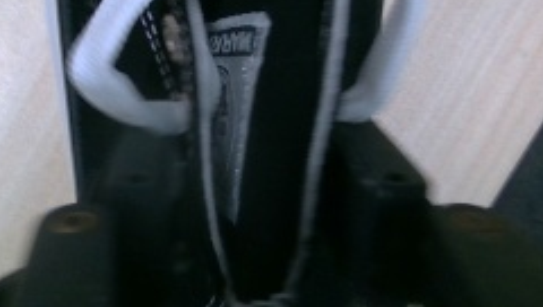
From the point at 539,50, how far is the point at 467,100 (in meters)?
0.028

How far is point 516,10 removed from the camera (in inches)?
6.43

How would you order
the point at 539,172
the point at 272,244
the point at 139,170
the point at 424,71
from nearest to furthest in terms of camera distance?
the point at 139,170 < the point at 272,244 < the point at 424,71 < the point at 539,172

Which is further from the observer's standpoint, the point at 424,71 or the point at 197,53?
the point at 424,71

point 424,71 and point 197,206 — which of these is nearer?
point 197,206

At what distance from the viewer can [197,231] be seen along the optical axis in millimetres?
95

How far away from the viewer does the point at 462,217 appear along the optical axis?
77mm

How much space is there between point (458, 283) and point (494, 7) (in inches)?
4.85

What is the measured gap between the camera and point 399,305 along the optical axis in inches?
3.30

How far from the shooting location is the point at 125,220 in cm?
7.6

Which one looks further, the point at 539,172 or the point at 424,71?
the point at 539,172

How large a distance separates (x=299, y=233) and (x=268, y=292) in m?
0.015

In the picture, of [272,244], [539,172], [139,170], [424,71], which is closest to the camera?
[139,170]

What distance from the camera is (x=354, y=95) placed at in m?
0.098

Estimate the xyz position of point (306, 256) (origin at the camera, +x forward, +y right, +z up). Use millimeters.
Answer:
(101, 6, -20)

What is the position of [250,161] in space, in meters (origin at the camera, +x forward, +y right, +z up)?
(0.095, -0.004, -0.001)

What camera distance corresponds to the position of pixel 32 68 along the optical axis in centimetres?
13.4

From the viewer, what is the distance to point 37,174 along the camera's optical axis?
14.0 centimetres

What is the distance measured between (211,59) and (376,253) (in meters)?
0.044

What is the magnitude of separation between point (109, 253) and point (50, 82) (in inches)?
3.55

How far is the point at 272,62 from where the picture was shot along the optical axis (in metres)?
0.090

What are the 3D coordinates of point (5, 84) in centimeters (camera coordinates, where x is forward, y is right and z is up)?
(13.3, -7.7, 2.0)
